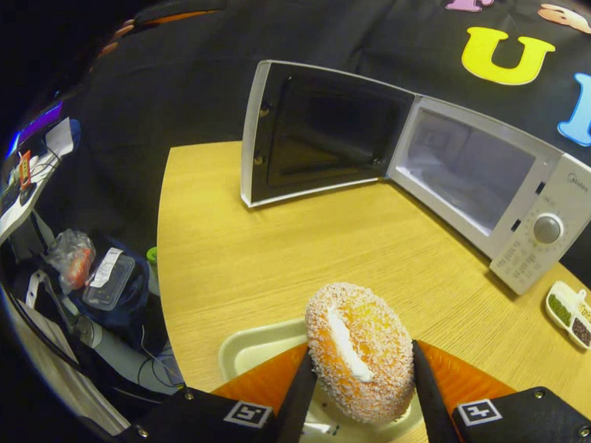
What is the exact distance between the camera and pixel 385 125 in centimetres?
40.9

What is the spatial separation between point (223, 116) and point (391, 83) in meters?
0.823

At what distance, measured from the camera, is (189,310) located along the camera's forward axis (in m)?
0.218

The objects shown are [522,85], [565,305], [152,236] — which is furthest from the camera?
[152,236]

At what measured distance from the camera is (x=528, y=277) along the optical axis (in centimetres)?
21.7

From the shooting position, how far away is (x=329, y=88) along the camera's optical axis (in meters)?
0.296

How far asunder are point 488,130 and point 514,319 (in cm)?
33.5

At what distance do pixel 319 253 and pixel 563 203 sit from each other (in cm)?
33.1

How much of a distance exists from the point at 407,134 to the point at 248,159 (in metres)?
0.327

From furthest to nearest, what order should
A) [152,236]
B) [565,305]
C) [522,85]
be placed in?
[152,236] > [522,85] > [565,305]

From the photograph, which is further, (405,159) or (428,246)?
(405,159)

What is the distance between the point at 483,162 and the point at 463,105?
19.40 inches

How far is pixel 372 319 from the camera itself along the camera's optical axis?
115 mm

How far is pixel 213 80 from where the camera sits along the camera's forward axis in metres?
1.014

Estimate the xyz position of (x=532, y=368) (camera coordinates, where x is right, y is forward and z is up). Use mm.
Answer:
(270, 133, -201)

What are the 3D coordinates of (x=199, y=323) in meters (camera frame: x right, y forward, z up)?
(-0.099, 0.206, -0.106)

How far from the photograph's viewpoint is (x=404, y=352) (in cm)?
10.1

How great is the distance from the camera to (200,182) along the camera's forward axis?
42.8 centimetres

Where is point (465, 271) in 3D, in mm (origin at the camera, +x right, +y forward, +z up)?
(243, 284, -80)

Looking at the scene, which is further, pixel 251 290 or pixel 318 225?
pixel 318 225

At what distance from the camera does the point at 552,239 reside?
179mm

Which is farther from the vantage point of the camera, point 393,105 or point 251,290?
point 393,105

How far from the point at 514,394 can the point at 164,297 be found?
289mm
